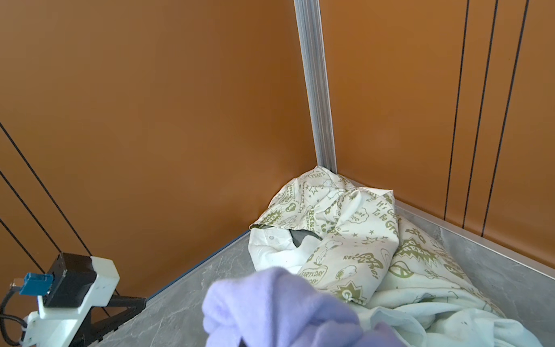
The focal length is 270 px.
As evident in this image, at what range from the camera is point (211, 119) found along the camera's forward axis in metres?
0.603

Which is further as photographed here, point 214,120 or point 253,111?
point 253,111

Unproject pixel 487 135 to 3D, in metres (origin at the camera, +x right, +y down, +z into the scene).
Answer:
(0.372, -0.064, 0.484)

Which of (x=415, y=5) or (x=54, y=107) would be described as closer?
(x=54, y=107)

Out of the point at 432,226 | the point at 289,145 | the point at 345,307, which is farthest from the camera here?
the point at 289,145

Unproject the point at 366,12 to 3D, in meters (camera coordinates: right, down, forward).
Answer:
(0.187, -0.317, 0.562)

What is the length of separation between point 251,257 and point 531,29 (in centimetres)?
59.0

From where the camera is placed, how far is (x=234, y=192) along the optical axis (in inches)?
27.66

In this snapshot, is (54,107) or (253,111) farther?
(253,111)

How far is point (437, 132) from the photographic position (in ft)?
1.818

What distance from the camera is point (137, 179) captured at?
1.797ft

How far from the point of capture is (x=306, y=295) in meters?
0.090

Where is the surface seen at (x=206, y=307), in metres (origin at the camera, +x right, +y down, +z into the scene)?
(-0.027, 0.047, 0.103)

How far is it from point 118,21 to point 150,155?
22.8 centimetres

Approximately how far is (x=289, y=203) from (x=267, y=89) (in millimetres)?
280

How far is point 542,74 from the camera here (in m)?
0.391

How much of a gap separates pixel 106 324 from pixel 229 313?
1.067 feet

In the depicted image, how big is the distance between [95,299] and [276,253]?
1.199ft

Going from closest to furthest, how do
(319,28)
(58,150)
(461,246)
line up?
(58,150) → (461,246) → (319,28)

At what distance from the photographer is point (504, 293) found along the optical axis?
0.448 meters

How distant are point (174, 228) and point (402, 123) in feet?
1.851

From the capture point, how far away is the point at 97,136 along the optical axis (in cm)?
48.3

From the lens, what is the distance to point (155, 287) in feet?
2.119
